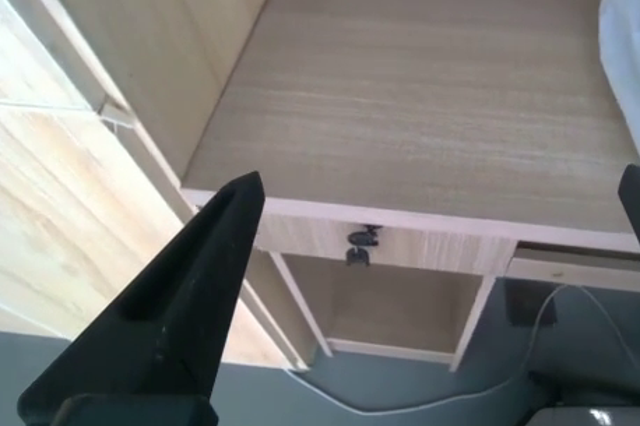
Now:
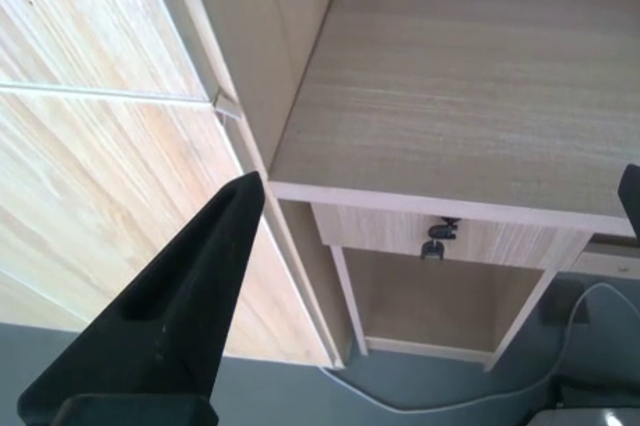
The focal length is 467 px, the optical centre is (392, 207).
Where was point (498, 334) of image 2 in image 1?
[457, 336]
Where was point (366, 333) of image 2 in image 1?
[327, 335]
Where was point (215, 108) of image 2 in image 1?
[101, 116]
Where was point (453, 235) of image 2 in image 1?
[375, 242]
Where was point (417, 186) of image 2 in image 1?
[331, 192]
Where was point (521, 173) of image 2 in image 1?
[440, 179]
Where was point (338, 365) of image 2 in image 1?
[302, 366]
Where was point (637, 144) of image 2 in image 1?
[562, 148]
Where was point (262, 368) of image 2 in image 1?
[226, 370]
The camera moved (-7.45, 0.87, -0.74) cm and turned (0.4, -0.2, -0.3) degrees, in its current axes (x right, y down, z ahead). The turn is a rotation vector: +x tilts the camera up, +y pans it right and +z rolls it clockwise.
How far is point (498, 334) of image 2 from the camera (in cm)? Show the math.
Same point in image 1: (457, 336)
Lens distortion: small
Without the rotation = (457, 336) rotated by (-0.4, 0.2, 0.3) degrees = (458, 340)
Disparity in x = 458 - 498 = -40 px
Pixels from centre = 458 - 392 = 66 px
Depth = (focal length * move right - pixels from centre * move ahead) / disparity = (467 * (-7.45) - 66 * (-0.74)) / (-40) = (-3479.15 - (-48.84)) / (-40) = -3430.31 / (-40) = 85.8 cm
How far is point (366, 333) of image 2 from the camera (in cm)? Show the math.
Same point in image 1: (327, 335)
Lens distortion: small
Without the rotation = (327, 335) rotated by (-0.4, 0.2, 0.3) degrees = (328, 338)
Disparity in x = 328 - 366 = -38 px
Pixels from centre = 328 - 392 = -64 px
Depth = (focal length * move right - pixels from centre * move ahead) / disparity = (467 * (-7.45) - (-64) * (-0.74)) / (-38) = (-3479.15 - 47.36) / (-38) = -3526.51 / (-38) = 92.8 cm
